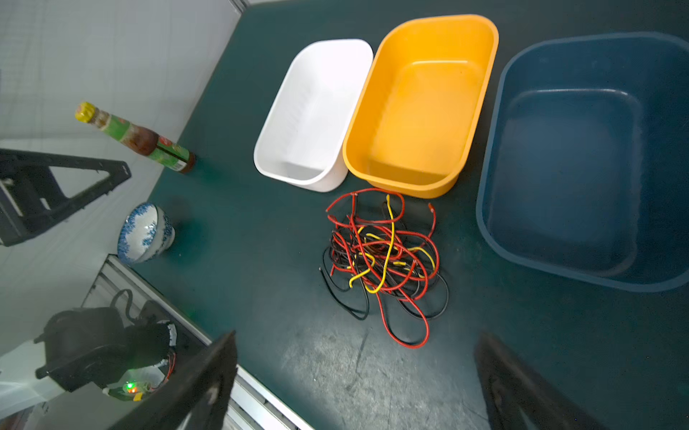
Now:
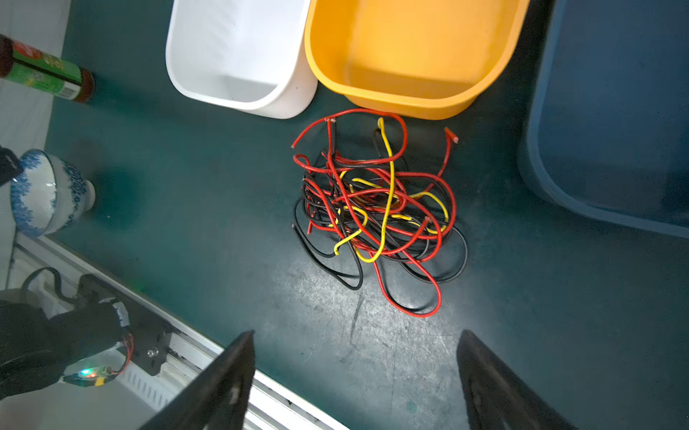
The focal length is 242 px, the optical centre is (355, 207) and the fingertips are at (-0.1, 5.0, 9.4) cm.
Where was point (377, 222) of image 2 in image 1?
[381, 266]
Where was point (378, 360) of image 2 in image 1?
[378, 389]
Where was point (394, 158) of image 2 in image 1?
[394, 220]
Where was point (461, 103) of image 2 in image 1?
[439, 187]
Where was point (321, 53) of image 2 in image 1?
[352, 152]
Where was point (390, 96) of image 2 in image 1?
[394, 182]
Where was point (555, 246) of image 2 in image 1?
[515, 294]
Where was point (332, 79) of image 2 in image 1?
[357, 170]
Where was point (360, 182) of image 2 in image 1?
[371, 236]
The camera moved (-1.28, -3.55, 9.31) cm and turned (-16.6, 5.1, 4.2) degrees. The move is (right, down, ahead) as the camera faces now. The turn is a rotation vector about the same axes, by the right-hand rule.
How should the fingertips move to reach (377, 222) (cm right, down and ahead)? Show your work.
Match in image 1: (381, 266)
Lens distortion: small, but non-square pixels can throw off triangulation
Depth by eye ≈ 21.8 cm
Right of the camera = (x − centre x) × depth ÷ focal length = (377 − 355) × 21.8 ÷ 242 = 2.0 cm
Down from the camera = (y − centre y) × depth ÷ focal length = (222 − 207) × 21.8 ÷ 242 = 1.4 cm
From the fingertips = (right, down, depth) − fingertips = (2.0, 1.4, 21.8) − (-0.1, 5.0, 9.4) = (2.1, -3.6, 12.4) cm
Between the fingers? no
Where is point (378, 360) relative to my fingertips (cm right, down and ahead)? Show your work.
Match in image 1: (378, 389)
Lens distortion: small
Without the rotation = (378, 389) rotated by (16.6, -5.1, -4.2) degrees = (363, 295)
Disparity in y = 295 − 360 = -65 px
Pixels from centre = 295 − 207 = 88 px
Depth = (focal length × move down − pixels from centre × move ahead) ÷ disparity = (242 × (-3.55) − 88 × 9.31) ÷ (-65) = (-859.1 − 819.28) ÷ (-65) = -1678.38 ÷ (-65) = 25.8 cm
Right of the camera ≈ 2.4 cm
Down from the camera ≈ 15.4 cm
From the fingertips = (right, down, depth) − fingertips = (2.4, 15.4, 25.8) − (-0.1, 5.0, 9.4) = (2.5, 10.4, 16.4) cm
Between the fingers? no
